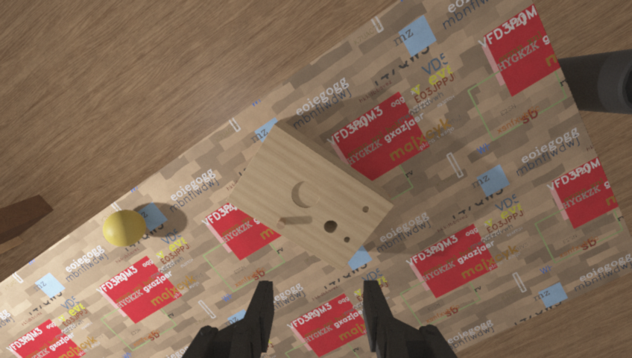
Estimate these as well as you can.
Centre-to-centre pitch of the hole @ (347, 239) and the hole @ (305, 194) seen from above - 3.5 inches
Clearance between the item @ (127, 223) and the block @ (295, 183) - 6.1 inches
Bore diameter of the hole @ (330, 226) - 0.8 inches
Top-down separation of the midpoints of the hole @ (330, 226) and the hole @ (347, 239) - 1.2 inches
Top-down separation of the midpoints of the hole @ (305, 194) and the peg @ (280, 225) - 2.0 inches
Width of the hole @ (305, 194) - 1.5 inches
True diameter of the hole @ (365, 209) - 0.4 inches
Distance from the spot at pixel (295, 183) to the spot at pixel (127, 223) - 10.4 inches
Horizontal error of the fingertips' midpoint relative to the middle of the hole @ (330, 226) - 2.9 inches
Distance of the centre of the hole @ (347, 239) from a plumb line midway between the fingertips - 3.9 inches
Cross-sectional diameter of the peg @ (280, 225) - 0.5 inches
